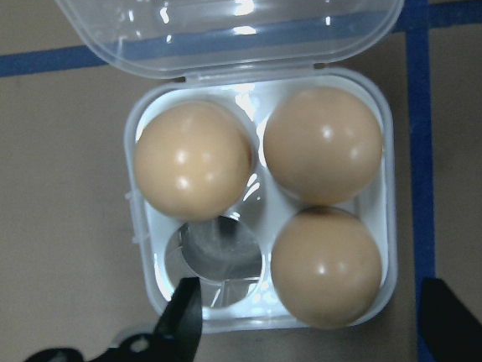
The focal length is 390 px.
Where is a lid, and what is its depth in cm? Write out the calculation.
Pixel: (225, 13)
Edges: (69, 20), (396, 20)
Size in pixels = 396 - 69 = 327 px
Actual size ≈ 14.7 cm
Depth = focal length * actual size / size in pixels = 390 * 14.7 / 327 = 17.5 cm
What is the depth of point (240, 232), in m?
0.168
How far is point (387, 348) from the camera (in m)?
0.196
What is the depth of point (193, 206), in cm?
12.6
